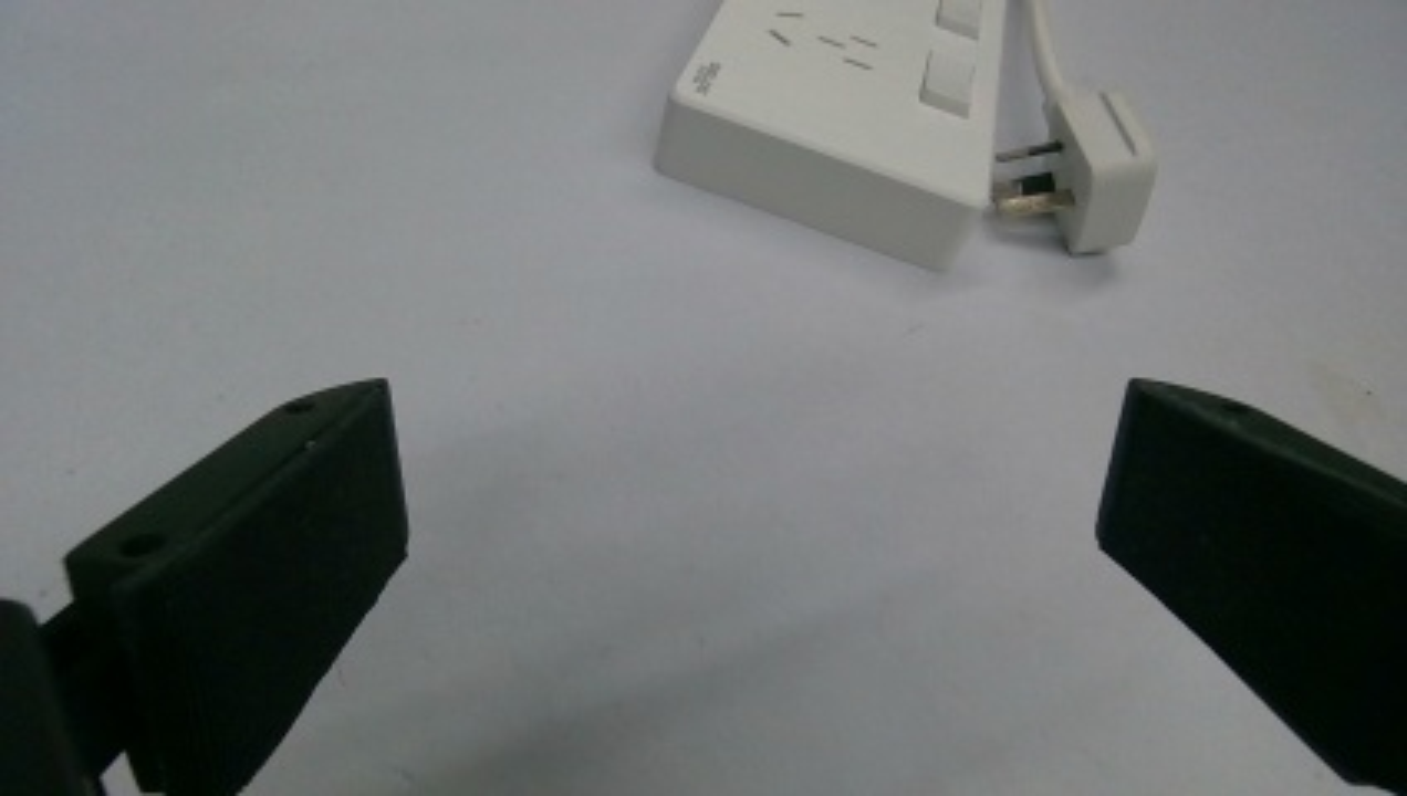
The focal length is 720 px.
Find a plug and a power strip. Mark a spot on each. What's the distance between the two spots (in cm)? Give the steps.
Plug: at (1093, 190), depth ≈ 19.0 cm
Power strip: at (834, 97), depth ≈ 19.3 cm
Offset in the image plane ≈ 7.3 cm
Depth offset = 19.3 − 19.0 = 0.3 cm
Straight-line distance = √(offset in the image plane² + depth offset²) = √(7.3² + 0.3²) = 7.3 cm
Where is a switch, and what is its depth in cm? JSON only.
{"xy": [944, 91], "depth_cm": 20.1}
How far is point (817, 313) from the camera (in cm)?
18.2
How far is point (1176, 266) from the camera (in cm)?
21.8
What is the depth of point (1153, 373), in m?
0.192
